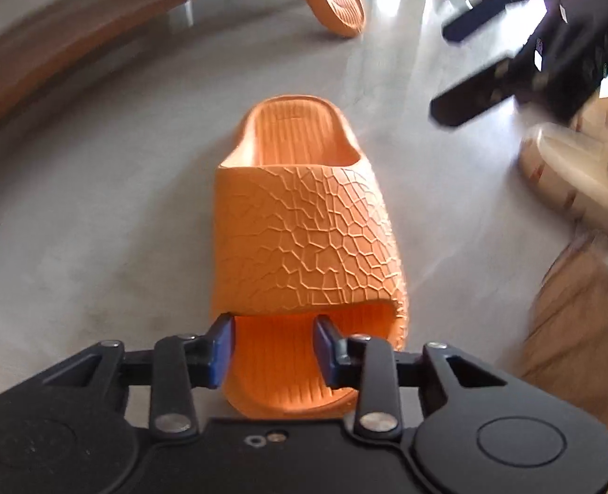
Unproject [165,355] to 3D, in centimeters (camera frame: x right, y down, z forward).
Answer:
(-3.6, 2.9, 8.3)

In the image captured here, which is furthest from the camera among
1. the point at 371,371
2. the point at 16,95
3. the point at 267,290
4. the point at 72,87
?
the point at 72,87

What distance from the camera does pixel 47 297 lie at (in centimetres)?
20.3

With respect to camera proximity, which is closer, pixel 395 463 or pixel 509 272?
pixel 395 463

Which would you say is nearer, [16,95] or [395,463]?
[395,463]

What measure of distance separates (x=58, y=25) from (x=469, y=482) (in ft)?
1.51

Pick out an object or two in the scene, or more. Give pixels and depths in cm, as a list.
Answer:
- orange slide slipper (302,239): 12.5 cm

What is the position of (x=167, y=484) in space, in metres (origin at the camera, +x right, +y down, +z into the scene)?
(-0.020, 0.036, 0.041)

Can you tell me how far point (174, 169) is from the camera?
0.886ft

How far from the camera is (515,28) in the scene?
1.856ft

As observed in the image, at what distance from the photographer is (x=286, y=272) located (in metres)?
0.12

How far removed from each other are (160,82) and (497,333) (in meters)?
0.41

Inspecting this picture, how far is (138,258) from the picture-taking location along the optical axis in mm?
226

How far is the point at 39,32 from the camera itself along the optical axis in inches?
9.84

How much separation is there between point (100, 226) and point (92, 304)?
2.59 inches

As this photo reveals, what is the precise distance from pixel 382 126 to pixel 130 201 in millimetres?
234

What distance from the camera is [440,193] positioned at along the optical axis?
10.66 inches

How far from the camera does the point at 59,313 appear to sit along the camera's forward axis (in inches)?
7.81
